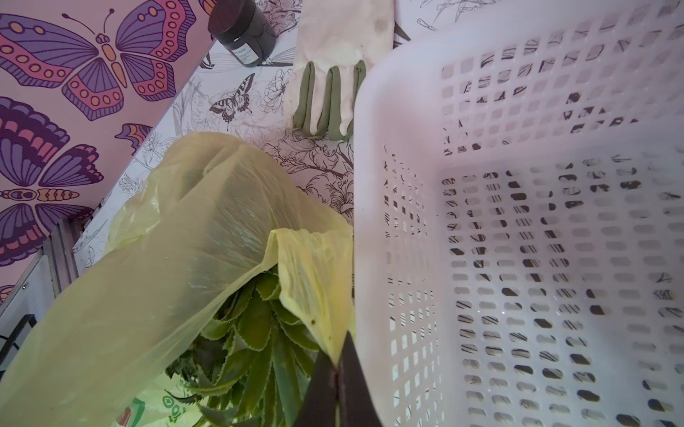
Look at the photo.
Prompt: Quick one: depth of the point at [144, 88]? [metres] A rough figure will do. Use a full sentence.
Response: The point at [144, 88] lies at roughly 0.46 metres from the camera.

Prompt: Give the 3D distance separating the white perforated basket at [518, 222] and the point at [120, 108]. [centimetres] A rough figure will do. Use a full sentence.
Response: The distance from the white perforated basket at [518, 222] to the point at [120, 108] is 64 centimetres.

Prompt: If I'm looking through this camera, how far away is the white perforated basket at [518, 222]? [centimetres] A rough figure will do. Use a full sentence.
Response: Measured from the camera, the white perforated basket at [518, 222] is 19 centimetres away.

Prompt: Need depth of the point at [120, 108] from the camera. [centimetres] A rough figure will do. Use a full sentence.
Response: Looking through the camera, the point at [120, 108] is about 45 centimetres away.

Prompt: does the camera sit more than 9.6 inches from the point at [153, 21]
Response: Yes.

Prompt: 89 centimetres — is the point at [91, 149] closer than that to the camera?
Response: Yes.

